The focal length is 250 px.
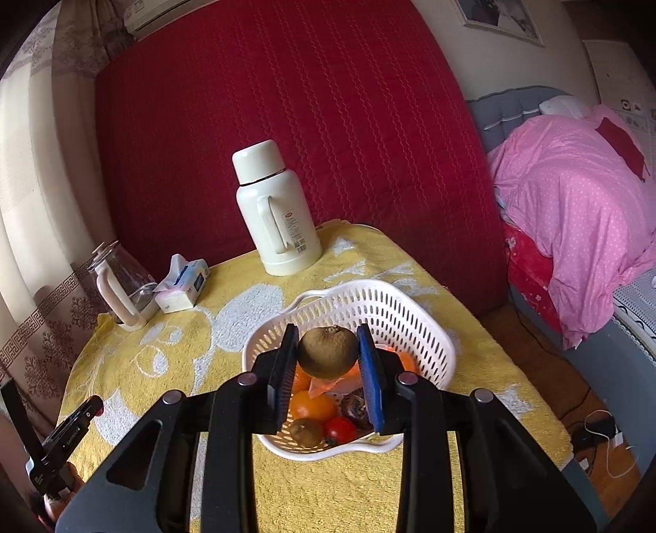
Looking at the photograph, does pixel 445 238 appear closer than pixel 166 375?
No

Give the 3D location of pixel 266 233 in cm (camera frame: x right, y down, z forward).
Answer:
(-10.3, -6.2, 43.4)

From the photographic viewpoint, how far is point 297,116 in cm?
85.2

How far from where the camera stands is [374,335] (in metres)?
0.281

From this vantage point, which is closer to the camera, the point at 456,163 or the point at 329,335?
the point at 329,335

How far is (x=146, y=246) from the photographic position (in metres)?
0.952

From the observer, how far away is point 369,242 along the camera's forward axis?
19.48 inches

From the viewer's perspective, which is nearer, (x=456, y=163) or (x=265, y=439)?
(x=265, y=439)

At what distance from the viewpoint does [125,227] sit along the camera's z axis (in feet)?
3.005

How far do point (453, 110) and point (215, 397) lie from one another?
4.005ft

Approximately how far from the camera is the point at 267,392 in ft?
0.251

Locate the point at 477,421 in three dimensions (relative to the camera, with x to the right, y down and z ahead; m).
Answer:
(0.047, 0.047, 0.056)

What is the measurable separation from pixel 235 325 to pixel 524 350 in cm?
113.5

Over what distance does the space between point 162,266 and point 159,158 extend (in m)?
0.488

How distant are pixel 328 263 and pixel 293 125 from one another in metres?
0.686

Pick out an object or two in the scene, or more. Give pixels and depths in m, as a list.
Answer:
- worktop (197, 339): 0.366 m
- white basket (426, 328): 0.202 m
- brown kiwi (326, 352): 0.107 m

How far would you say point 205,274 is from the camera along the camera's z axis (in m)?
0.542

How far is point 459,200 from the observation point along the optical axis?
931mm
